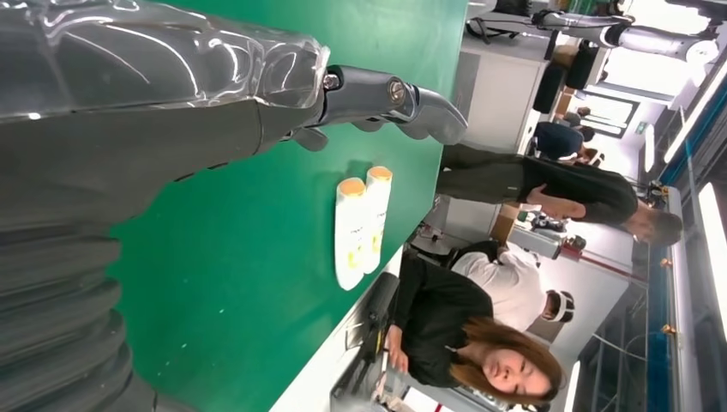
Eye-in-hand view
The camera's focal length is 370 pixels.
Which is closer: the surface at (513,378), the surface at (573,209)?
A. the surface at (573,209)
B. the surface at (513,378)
B

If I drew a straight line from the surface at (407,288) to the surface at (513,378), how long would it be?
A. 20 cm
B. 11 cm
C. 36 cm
C

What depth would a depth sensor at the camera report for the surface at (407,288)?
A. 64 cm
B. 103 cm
B

